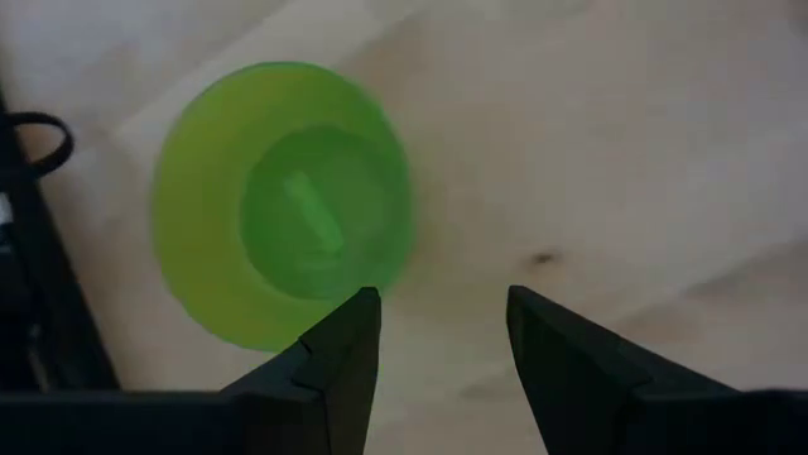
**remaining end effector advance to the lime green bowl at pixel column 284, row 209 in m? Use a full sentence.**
Only counting the approach direction, the lime green bowl at pixel column 284, row 209 is forward of the fingertip plane by 0.107 m.

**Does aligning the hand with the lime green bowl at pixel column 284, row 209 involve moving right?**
No.

